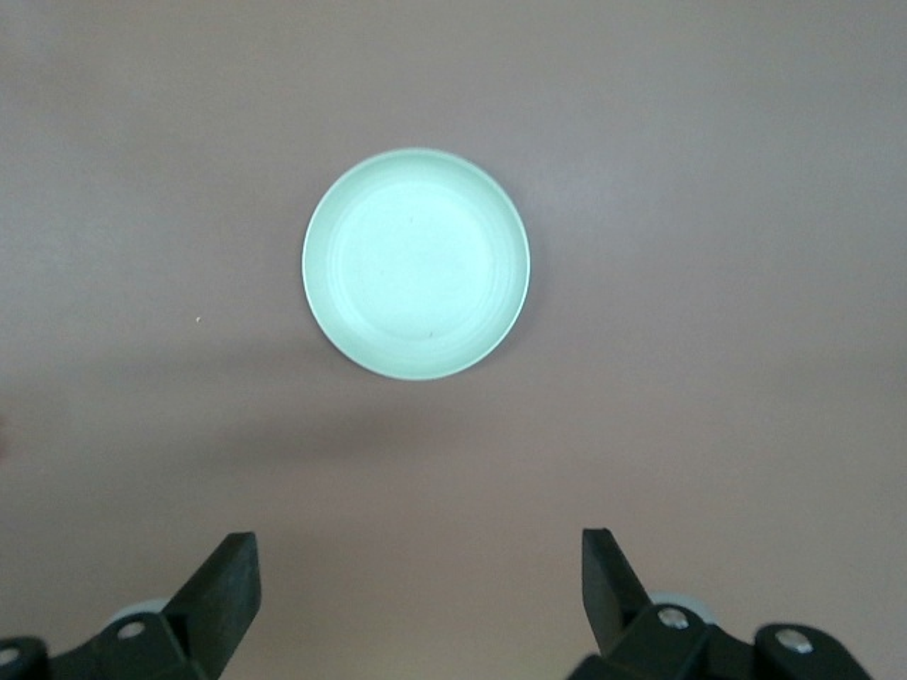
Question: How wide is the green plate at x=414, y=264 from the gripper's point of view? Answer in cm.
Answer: Somewhere near 22.7 cm.

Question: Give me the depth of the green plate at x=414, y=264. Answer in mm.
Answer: 561 mm from the camera.

